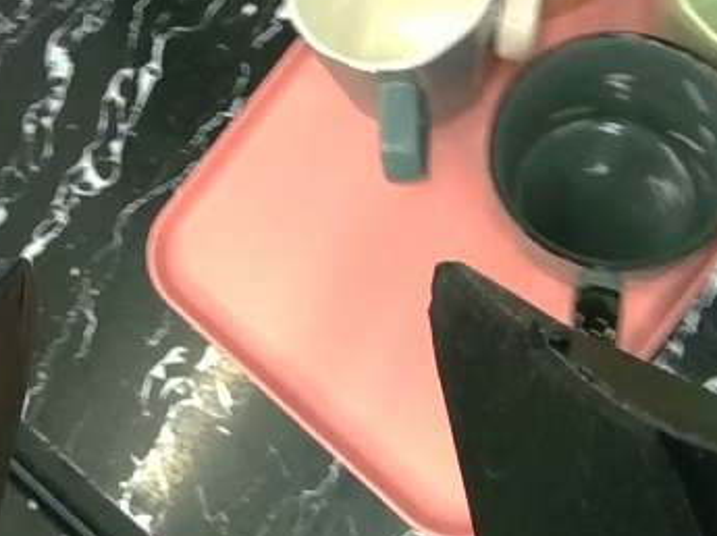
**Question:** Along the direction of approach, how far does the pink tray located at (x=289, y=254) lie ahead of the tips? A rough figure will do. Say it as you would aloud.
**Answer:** Fifteen centimetres

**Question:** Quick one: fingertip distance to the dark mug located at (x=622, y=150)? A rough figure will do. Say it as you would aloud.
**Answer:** Twenty-seven centimetres

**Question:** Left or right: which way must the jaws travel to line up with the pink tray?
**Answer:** Right

